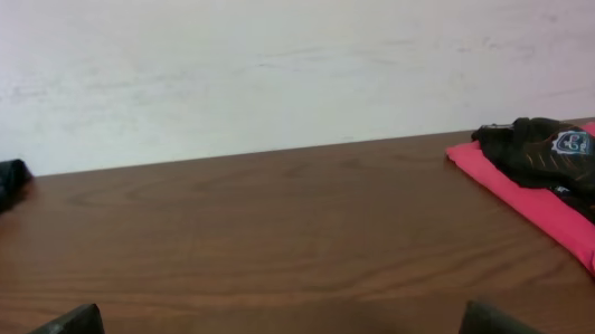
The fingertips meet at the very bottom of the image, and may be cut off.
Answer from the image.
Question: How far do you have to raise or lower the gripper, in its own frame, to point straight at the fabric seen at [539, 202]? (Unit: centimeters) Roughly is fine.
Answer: down by 9

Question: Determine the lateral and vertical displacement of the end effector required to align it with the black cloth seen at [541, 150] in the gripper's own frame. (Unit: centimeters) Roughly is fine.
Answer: right by 29, down by 5

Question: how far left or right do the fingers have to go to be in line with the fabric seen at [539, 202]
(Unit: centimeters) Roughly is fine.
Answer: right by 27

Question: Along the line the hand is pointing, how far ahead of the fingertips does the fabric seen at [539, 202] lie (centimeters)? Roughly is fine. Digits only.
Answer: 27

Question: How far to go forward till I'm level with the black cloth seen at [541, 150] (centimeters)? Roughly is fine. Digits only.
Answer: 32

